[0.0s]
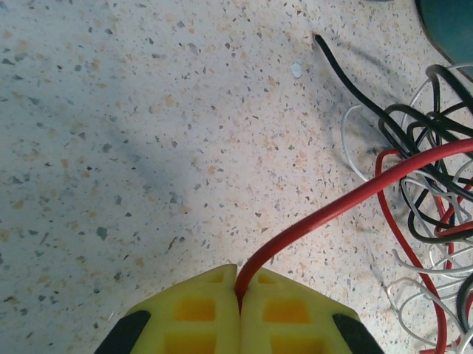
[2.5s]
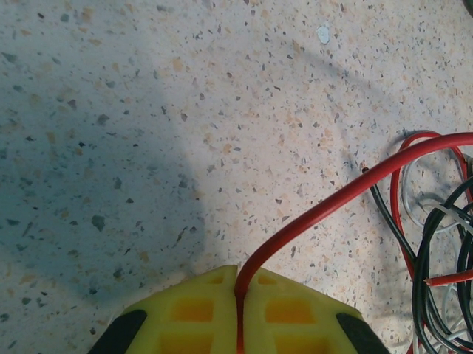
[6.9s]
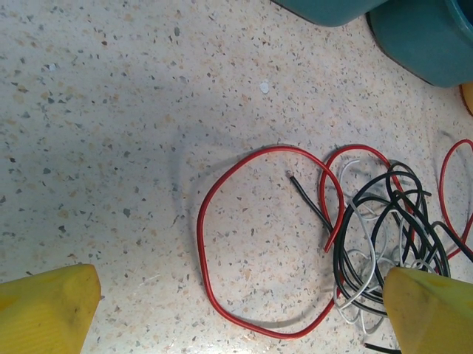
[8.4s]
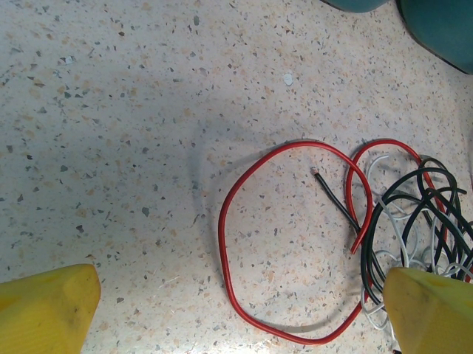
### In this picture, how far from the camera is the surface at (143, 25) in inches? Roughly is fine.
6 inches

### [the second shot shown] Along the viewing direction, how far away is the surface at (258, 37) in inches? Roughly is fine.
4 inches

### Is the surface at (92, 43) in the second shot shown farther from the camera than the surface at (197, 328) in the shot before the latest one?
no

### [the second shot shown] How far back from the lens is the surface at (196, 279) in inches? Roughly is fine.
3 inches

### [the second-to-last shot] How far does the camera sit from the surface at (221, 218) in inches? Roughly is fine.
6 inches

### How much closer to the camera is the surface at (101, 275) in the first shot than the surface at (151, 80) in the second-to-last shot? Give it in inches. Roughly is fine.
2 inches

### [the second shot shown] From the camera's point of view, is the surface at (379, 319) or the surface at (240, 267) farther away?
the surface at (379, 319)

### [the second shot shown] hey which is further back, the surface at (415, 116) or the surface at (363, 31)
the surface at (415, 116)

